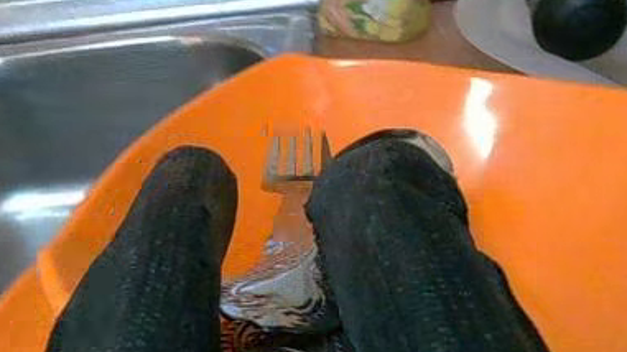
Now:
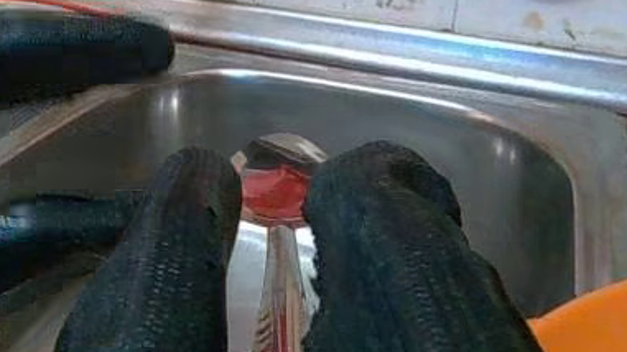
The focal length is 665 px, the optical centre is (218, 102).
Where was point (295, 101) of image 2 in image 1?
[43, 73]
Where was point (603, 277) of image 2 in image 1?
hidden
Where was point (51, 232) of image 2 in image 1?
moved
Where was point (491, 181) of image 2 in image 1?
hidden
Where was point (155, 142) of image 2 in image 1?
out of view
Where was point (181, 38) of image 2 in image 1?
out of view
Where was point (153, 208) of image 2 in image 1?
on the gripper
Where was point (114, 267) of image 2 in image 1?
on the gripper
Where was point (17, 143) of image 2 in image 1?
out of view
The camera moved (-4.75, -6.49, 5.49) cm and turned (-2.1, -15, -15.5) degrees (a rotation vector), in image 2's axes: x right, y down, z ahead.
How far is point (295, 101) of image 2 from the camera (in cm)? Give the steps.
In image 1: (43, 73)
Lens distortion: small
With the camera's turn undone = (43, 73) rotated by (2.1, 15, 15.5) degrees = (236, 29)
Parallax in y = 29 - 101 = -72 px
Pixels from centre = 29 - 102 = -73 px
Depth = (focal length * move down - pixels from centre * move ahead) / parallax = (665 * (-6.49) - (-73) * 5.49) / (-72) = (-4315.85 - (-400.77)) / (-72) = -3915.08 / (-72) = 54.4 cm
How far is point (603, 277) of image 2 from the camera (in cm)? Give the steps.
In image 1: hidden, so can't triangulate
Depth: about 31.8 cm
